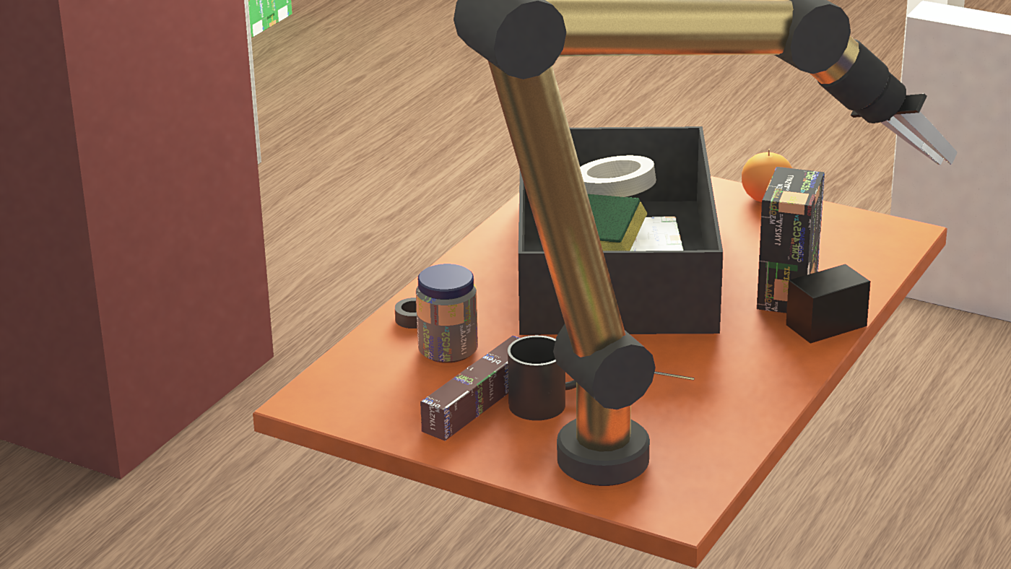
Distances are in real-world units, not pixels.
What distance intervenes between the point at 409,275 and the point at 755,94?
1327 mm

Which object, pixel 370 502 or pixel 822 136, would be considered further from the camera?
pixel 822 136

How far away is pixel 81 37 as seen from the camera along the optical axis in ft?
11.628

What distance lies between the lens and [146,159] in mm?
3788

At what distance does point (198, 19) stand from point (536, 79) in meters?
1.883

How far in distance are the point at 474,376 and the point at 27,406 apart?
1.763 metres

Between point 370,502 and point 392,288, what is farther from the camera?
point 392,288

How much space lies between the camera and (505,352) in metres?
2.527

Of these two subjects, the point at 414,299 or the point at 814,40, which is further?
the point at 414,299

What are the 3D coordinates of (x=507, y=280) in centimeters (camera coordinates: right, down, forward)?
(0.2, -0.5, 277.8)

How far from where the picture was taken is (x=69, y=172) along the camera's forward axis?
3.641 metres

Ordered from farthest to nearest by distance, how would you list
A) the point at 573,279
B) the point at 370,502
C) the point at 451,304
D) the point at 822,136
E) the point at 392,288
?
the point at 822,136 > the point at 392,288 > the point at 370,502 > the point at 451,304 > the point at 573,279

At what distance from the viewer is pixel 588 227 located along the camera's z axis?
219.4cm

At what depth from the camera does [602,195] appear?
2.768 m

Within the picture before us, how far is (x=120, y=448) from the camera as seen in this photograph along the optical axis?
392.5 centimetres

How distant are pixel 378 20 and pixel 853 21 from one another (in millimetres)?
1391

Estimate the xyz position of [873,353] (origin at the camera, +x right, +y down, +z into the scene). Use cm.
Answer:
(77.8, 14.6, 432.2)

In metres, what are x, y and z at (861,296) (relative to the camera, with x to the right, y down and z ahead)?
(0.457, 0.015, 2.625)

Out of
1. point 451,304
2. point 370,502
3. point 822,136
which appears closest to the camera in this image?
point 451,304

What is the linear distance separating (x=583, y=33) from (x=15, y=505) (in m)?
2.169

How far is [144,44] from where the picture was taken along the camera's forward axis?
12.154 ft

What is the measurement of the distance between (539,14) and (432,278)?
610 millimetres

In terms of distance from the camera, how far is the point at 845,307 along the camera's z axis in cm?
262.0
